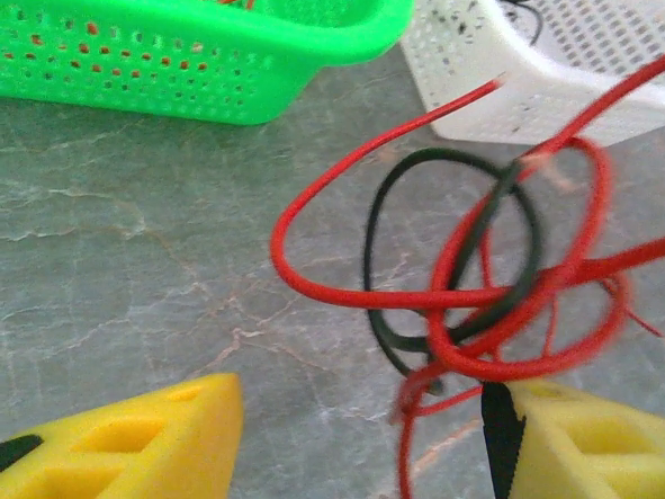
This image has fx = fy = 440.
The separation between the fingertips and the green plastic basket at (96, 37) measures 15.9 centimeters.
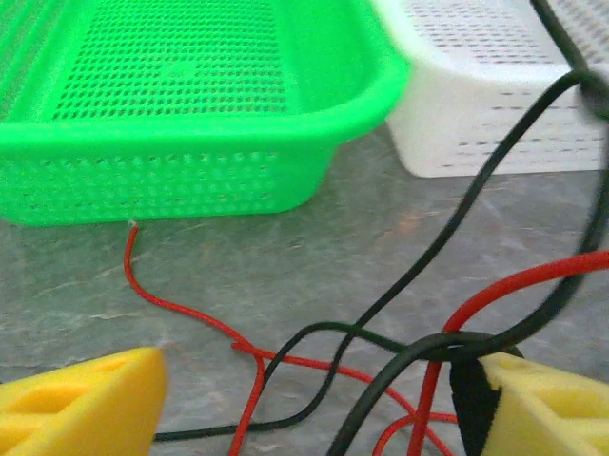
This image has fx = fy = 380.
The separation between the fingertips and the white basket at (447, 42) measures 36.4 centimeters.
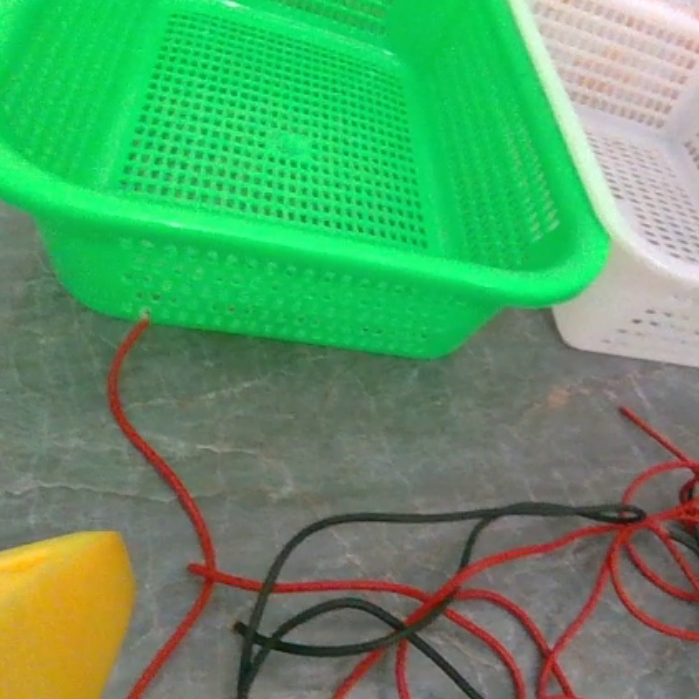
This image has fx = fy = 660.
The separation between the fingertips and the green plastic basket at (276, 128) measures 36.2 centimeters.
